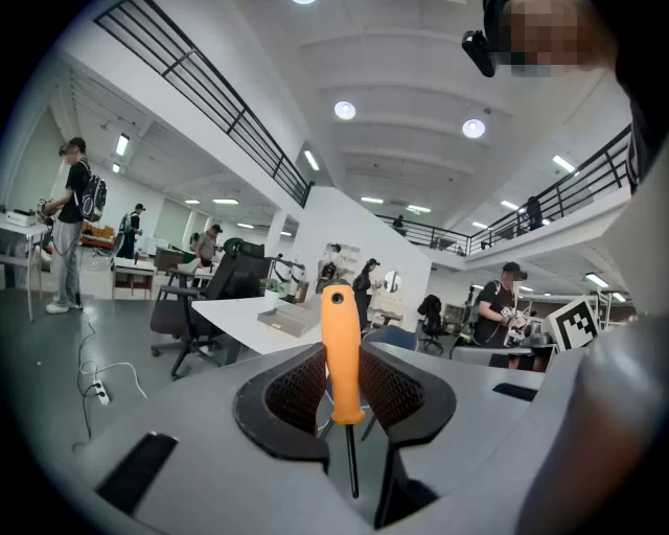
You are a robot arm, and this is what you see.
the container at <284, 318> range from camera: 0.84 m.
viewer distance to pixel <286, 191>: 3.79 m.
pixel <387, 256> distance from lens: 3.96 m.
